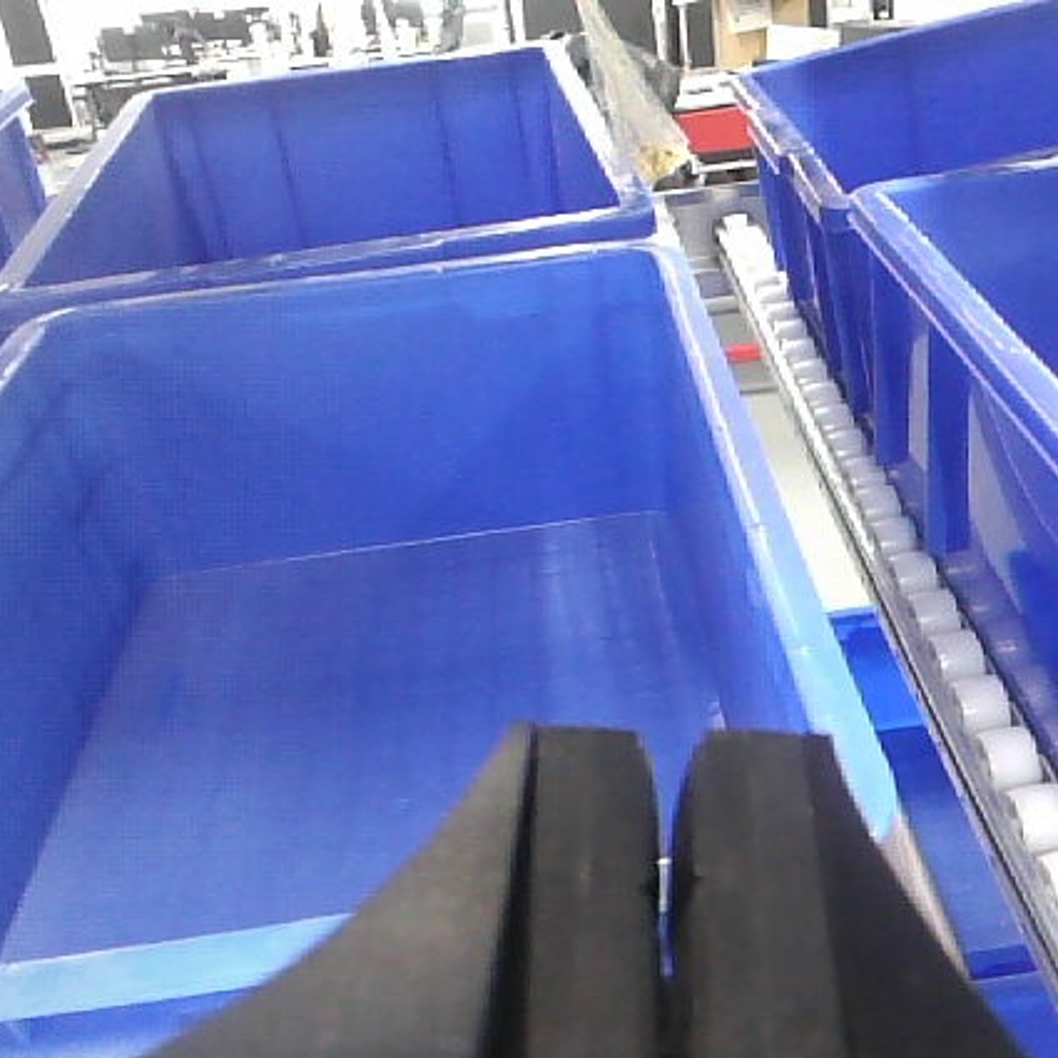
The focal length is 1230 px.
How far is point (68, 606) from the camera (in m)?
0.574
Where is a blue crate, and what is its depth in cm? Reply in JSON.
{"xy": [469, 155], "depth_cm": 105.7}
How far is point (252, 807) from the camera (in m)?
0.532
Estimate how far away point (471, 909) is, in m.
0.088
